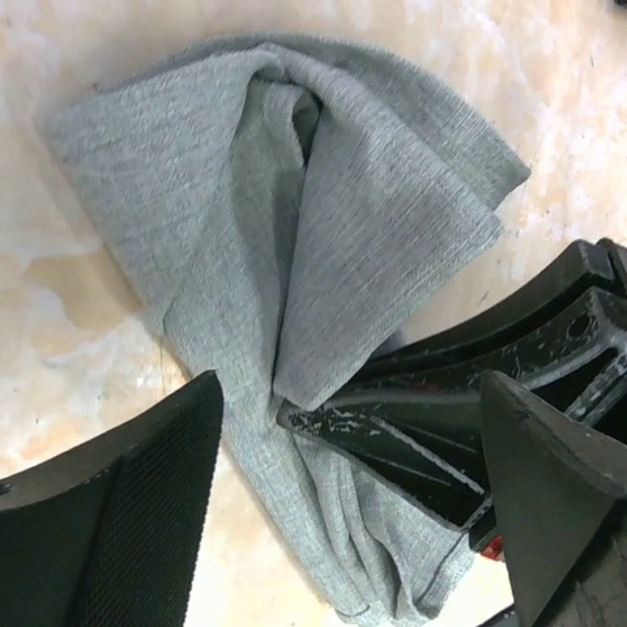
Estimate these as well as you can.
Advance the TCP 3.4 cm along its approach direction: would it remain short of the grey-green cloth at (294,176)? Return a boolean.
true
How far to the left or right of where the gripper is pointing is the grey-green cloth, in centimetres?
left: 1.8 cm
